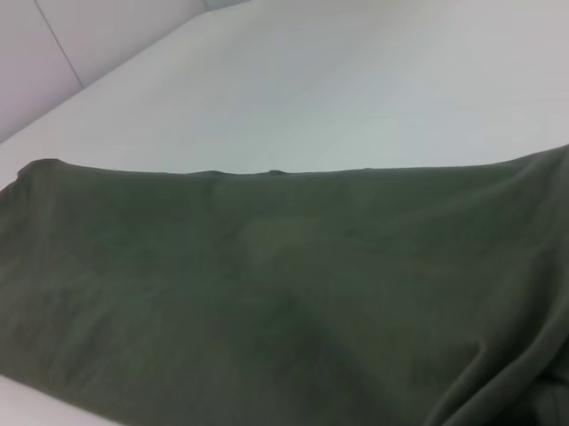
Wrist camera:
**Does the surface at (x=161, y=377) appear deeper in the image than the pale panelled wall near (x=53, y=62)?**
No

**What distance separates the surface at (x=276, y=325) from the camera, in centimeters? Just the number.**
28.9

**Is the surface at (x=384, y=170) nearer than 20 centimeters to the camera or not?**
No

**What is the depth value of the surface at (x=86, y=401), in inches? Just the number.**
11.5

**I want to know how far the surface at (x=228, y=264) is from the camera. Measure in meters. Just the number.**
0.356

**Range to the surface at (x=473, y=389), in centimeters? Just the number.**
21.7

